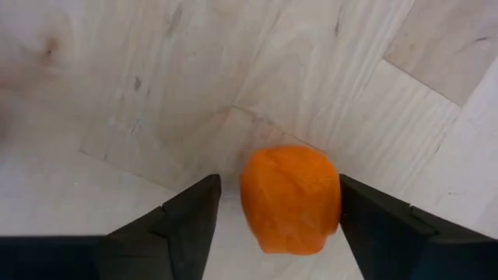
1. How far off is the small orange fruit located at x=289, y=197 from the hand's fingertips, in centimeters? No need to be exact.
~2 centimeters
